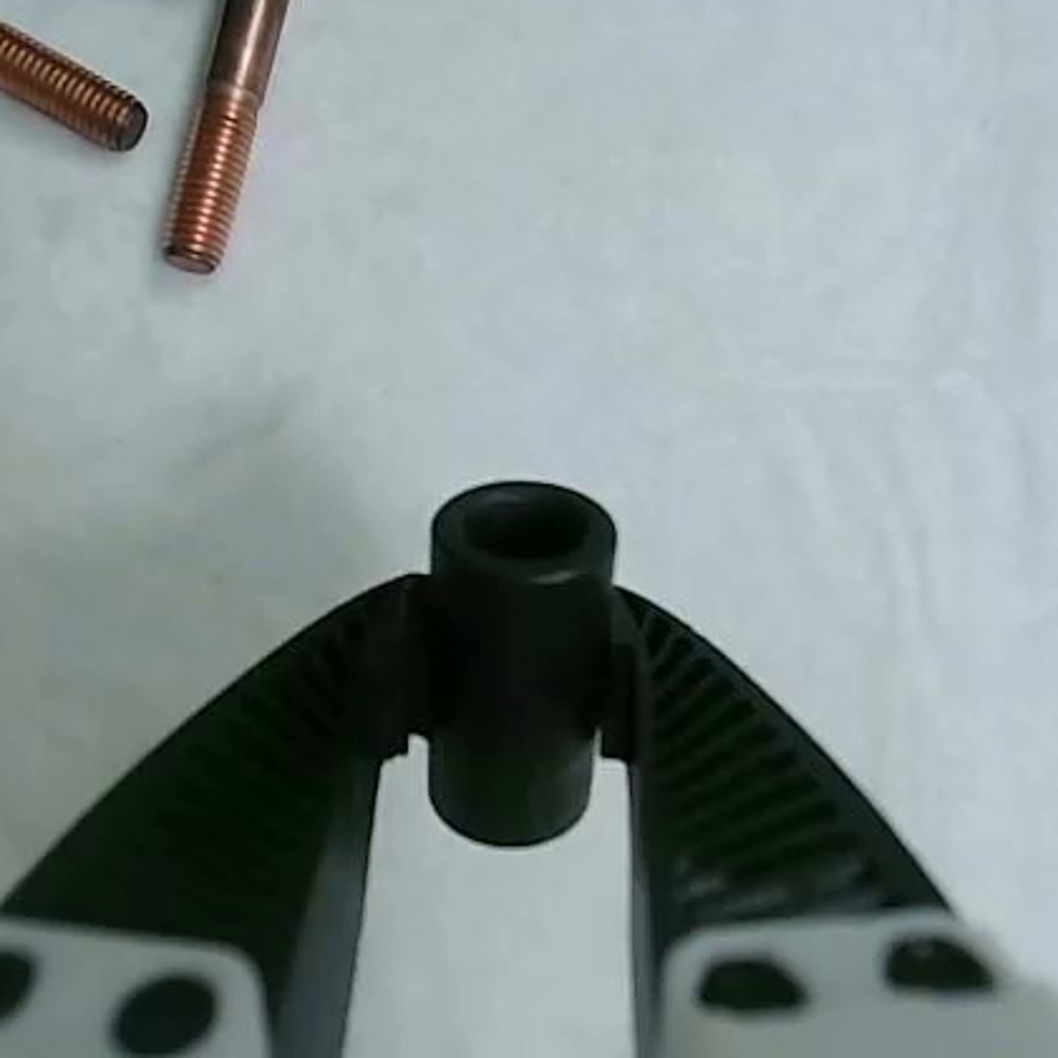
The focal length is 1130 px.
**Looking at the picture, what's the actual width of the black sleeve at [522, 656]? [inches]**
0.8 in

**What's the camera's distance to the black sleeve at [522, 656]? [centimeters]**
12.0 cm

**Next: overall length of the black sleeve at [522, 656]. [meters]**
0.043 m

